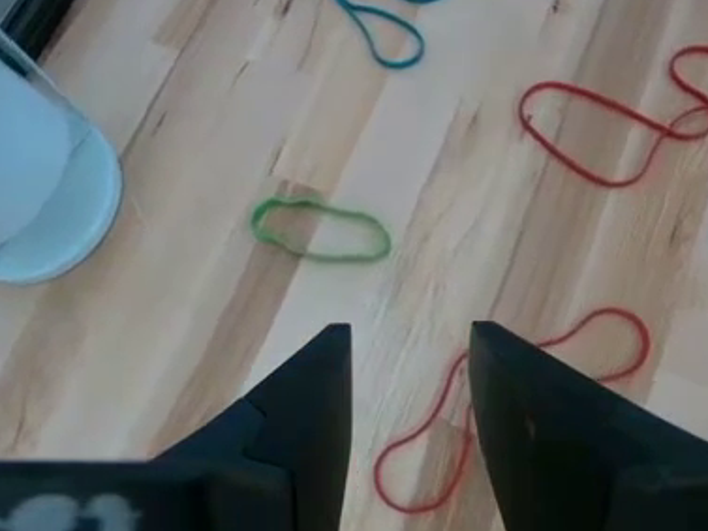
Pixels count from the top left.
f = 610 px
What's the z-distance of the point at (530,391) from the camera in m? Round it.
Approx. 0.08 m.
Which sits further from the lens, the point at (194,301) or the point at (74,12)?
The point at (74,12).
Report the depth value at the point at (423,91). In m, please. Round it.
Approx. 0.33 m.
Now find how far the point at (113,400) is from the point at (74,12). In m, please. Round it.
Approx. 0.26 m.
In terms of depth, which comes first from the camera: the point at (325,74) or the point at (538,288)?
The point at (538,288).
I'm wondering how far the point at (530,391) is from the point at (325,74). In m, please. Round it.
Approx. 0.30 m.
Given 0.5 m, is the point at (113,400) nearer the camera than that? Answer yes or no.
Yes.
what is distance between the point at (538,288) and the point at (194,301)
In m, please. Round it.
Approx. 0.18 m.
